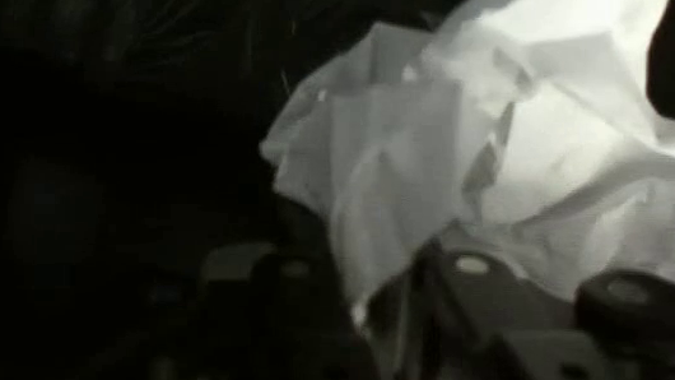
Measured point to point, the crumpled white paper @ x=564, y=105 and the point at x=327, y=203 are four centimetres apart.
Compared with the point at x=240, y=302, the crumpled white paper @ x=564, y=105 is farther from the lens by three centimetres.
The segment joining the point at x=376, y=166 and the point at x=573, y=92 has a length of three centimetres.
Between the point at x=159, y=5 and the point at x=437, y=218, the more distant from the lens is the point at x=159, y=5.
